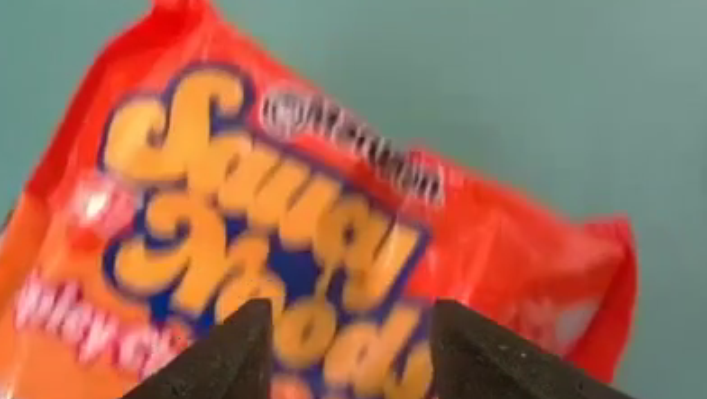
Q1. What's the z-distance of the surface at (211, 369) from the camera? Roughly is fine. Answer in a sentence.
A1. The camera is 73mm from the surface at (211, 369).

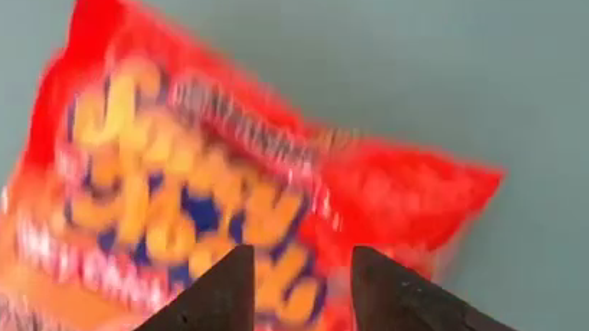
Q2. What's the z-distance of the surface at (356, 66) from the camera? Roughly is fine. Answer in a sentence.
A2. The camera is 166mm from the surface at (356, 66).

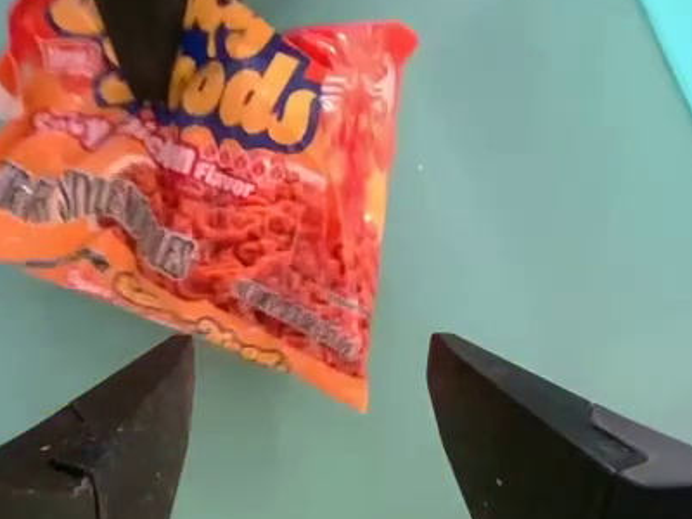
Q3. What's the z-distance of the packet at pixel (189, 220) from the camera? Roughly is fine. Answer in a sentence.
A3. The camera is 115mm from the packet at pixel (189, 220).

